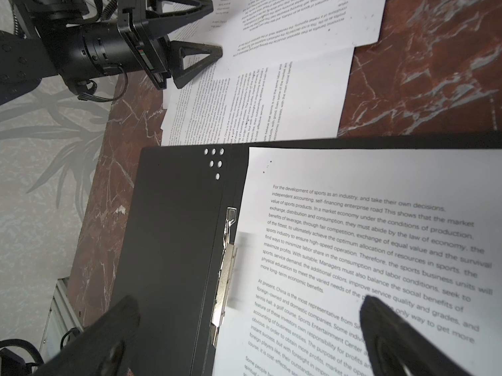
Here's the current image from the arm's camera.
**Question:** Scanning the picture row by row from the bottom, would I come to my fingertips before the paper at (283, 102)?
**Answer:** yes

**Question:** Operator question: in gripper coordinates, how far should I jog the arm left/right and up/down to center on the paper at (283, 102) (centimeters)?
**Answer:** 4.0 cm to the right; 4.9 cm up

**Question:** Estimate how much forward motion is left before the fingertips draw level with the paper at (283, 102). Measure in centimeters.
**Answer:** 17.9 cm

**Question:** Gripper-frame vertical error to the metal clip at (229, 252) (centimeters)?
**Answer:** 8.2 cm down

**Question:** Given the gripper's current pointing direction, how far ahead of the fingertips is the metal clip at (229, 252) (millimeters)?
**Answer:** 116 mm

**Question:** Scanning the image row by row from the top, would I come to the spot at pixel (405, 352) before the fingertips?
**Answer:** no

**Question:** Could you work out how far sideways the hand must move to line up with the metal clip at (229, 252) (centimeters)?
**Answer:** 1.6 cm to the left

